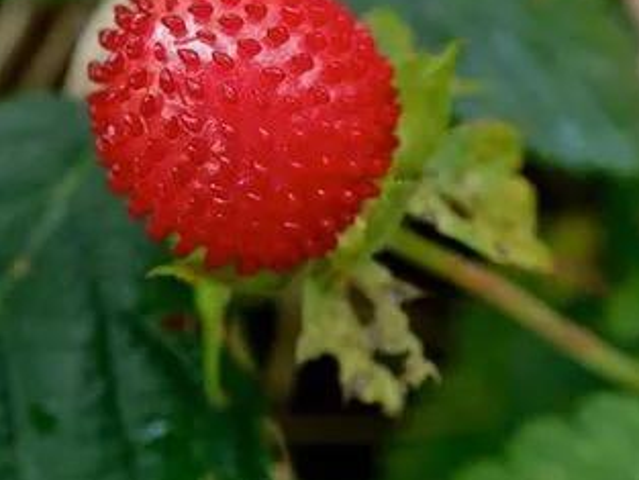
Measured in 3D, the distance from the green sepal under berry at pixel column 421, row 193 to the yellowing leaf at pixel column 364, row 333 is 0.6 centimetres.
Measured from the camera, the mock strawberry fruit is 9.5 centimetres away.
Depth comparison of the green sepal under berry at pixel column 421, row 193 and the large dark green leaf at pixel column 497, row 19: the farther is the large dark green leaf.
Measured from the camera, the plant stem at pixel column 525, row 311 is 12.8 centimetres away.
